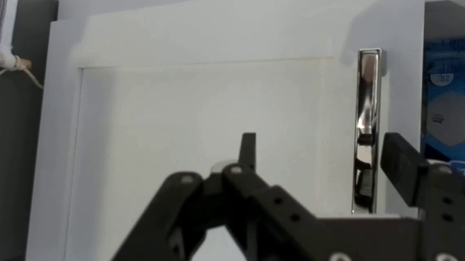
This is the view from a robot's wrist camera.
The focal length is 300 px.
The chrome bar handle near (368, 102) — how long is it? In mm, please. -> Roughly 96 millimeters at its longest.
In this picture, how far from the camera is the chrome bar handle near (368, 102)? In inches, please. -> I'd estimate 7 inches.
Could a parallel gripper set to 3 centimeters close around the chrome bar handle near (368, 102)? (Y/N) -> Y
